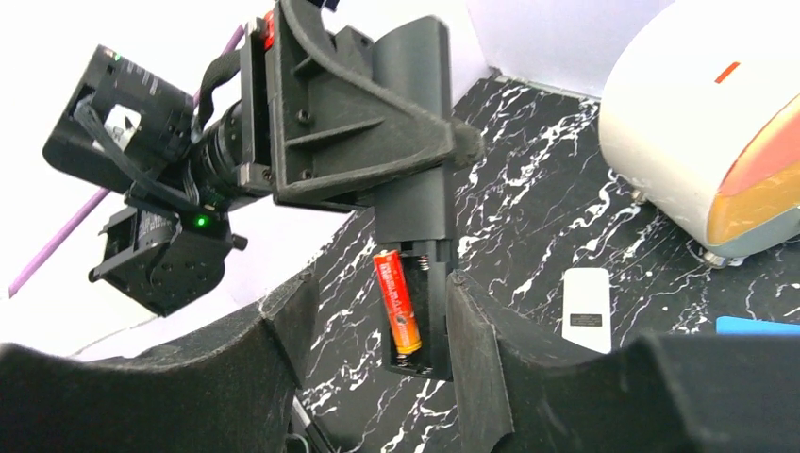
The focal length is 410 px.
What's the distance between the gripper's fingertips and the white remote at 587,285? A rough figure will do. 45 cm.
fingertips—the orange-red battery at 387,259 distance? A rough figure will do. 2 cm.
